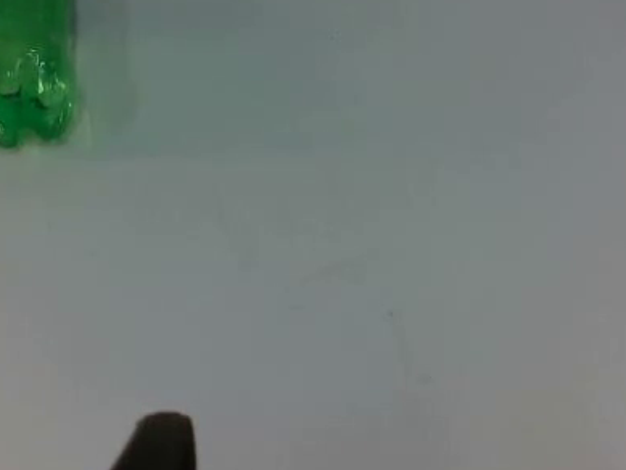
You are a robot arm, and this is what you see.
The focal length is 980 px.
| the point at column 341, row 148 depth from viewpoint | 54.0 centimetres |
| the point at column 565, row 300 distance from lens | 48.1 centimetres |
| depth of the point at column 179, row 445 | 10.4 centimetres |
